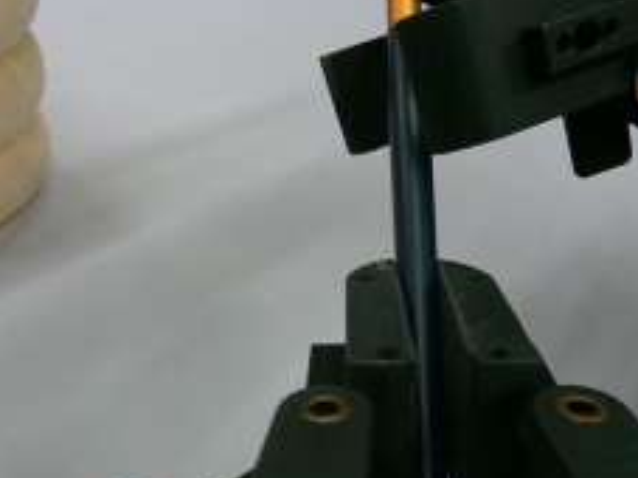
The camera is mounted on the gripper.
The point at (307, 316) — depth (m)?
The camera is 0.246 meters from the point at (307, 316).

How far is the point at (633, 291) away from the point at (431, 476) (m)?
My estimate is 0.273 meters.

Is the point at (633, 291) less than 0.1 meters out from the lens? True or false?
False.

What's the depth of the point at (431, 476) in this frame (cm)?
Roughly 8.4 centimeters from the viewpoint.

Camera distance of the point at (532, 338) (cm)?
Its depth is about 26.8 centimeters.

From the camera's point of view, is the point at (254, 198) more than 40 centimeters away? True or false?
False.

